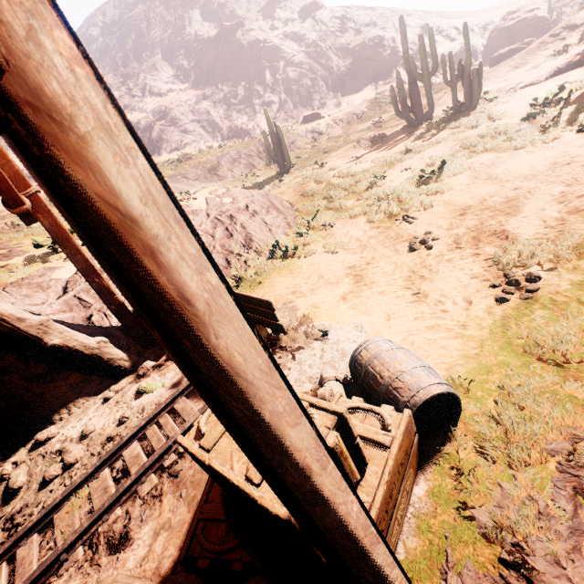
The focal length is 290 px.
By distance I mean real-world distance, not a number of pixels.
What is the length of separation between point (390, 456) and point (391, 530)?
48 centimetres

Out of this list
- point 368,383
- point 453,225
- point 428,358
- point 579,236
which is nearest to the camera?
point 368,383

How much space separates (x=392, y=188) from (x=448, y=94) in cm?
2154

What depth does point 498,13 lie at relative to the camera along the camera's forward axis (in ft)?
162

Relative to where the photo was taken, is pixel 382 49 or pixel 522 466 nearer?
pixel 522 466

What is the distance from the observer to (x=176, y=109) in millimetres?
48906

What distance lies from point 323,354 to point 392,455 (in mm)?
2086

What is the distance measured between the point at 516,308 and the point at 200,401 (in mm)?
4398

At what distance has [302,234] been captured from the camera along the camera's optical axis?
9.18 metres

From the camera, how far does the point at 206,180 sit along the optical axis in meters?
23.3

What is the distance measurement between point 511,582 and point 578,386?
1.83 meters

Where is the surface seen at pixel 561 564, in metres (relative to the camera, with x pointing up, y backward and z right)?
(-1.51, -1.62, 1.50)

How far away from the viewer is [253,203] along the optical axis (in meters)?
10.3

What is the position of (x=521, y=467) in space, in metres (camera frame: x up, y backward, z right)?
(-1.28, -2.12, 1.67)

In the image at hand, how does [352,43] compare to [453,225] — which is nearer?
[453,225]

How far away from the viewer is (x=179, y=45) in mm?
61750

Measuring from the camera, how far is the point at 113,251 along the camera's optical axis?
0.71 meters

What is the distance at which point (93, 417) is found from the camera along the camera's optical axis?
4465 mm

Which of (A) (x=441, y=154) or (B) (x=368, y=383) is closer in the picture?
(B) (x=368, y=383)

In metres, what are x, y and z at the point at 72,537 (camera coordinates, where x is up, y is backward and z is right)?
(-2.44, -2.90, -2.18)

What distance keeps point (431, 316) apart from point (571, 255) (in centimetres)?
222

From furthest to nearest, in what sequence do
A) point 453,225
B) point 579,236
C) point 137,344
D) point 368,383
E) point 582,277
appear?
point 453,225 → point 137,344 → point 579,236 → point 582,277 → point 368,383

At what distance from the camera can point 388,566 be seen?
145cm
